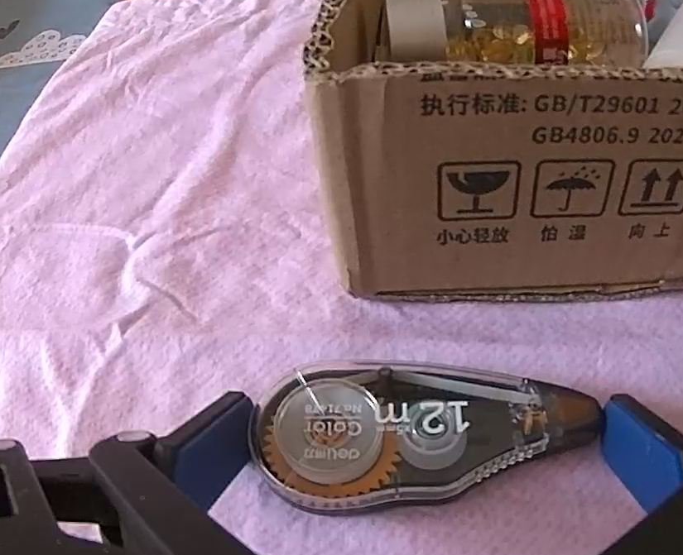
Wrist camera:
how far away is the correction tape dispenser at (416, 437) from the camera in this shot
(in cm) 13.8
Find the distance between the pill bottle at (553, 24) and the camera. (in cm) 18.4
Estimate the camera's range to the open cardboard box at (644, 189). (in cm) 14.4
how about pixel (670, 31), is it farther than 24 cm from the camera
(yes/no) No.
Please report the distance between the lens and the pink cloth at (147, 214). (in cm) 22.2
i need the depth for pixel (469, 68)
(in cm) 12.7
